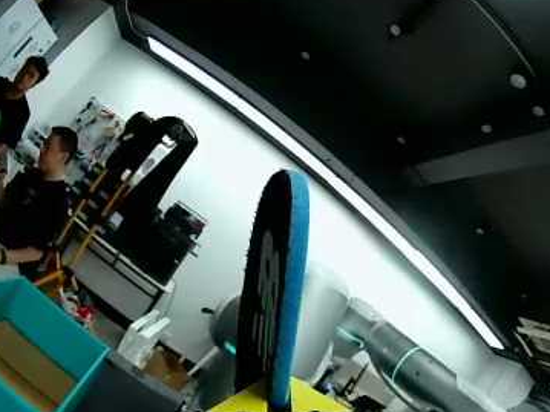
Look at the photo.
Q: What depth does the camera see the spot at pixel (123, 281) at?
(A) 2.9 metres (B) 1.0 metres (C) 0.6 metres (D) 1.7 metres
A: A
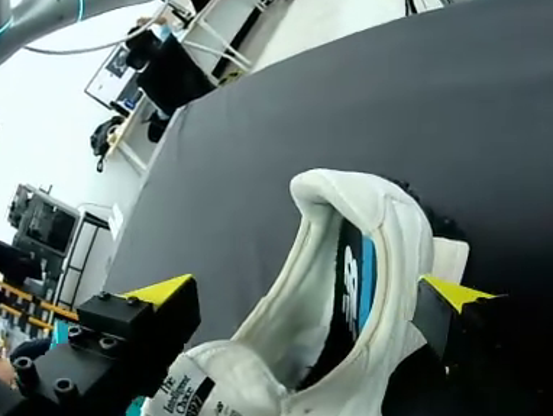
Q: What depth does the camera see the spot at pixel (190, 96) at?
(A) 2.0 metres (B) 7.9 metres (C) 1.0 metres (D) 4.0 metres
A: A
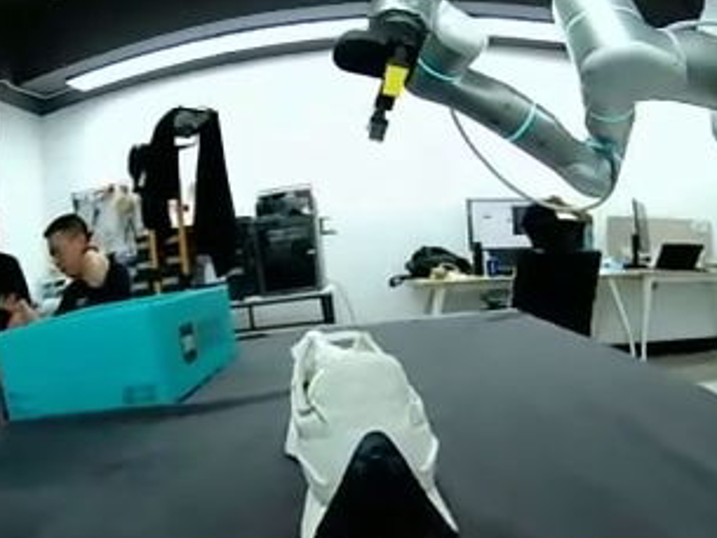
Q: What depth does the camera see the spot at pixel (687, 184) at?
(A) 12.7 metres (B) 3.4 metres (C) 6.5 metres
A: B
